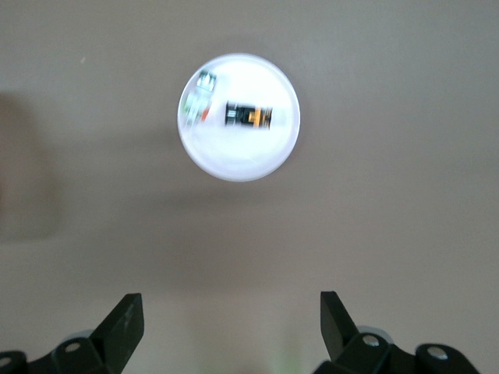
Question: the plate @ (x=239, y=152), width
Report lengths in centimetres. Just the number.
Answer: 18.4

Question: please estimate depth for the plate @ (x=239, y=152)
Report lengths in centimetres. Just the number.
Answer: 48.2

